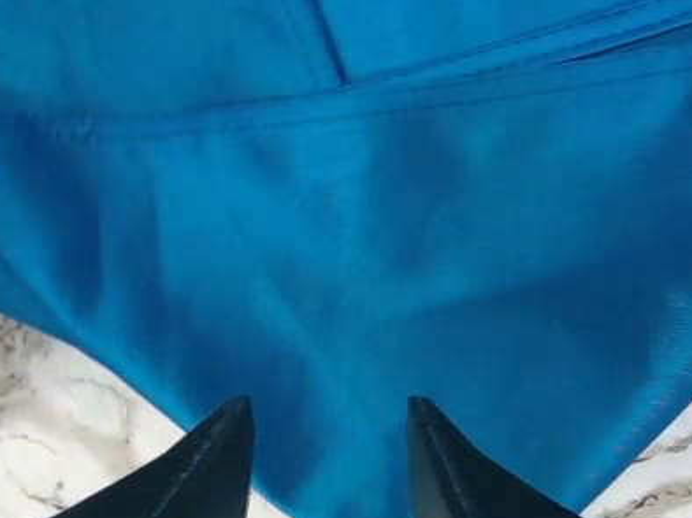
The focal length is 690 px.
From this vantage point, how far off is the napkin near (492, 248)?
18cm.
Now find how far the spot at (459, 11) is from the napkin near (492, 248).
6cm.
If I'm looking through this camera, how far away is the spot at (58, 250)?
20cm.
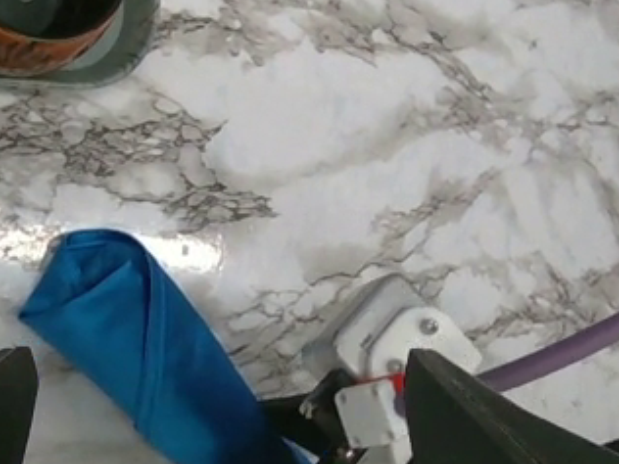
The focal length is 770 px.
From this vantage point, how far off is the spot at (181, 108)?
39cm.
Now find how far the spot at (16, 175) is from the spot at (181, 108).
9cm.
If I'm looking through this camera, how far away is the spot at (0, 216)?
33cm.
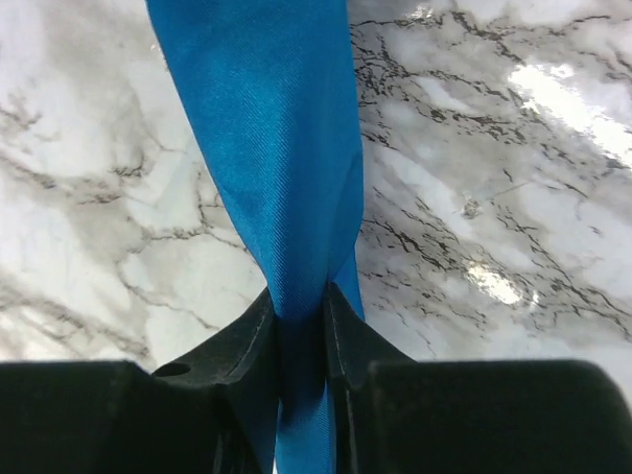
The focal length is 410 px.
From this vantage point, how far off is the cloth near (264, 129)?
9cm.
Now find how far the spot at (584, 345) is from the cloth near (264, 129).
14cm.
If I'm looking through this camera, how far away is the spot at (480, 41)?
12cm.
